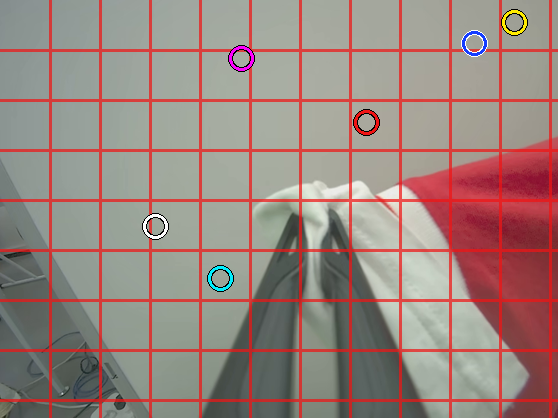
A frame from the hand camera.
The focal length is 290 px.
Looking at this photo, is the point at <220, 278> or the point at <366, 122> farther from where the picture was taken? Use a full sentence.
In terms of distance to the camera, between the point at <220, 278> and the point at <366, 122> the larger belongs to the point at <220, 278>.
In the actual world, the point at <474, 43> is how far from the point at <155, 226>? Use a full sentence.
The direct distance between the point at <474, 43> and the point at <155, 226> works out to 46.4 cm.
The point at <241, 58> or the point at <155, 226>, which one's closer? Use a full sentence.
Weighing the point at <155, 226> against the point at <241, 58> for camera distance, the nearer is the point at <241, 58>.
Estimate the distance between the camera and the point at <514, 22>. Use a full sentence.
Looking through the camera, the point at <514, 22> is about 31.4 cm away.
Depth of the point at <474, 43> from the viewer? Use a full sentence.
The camera is separated from the point at <474, 43> by 31.8 cm.
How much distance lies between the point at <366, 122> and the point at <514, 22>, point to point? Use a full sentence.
The vector from the point at <366, 122> to the point at <514, 22> has a length of 22.7 cm.
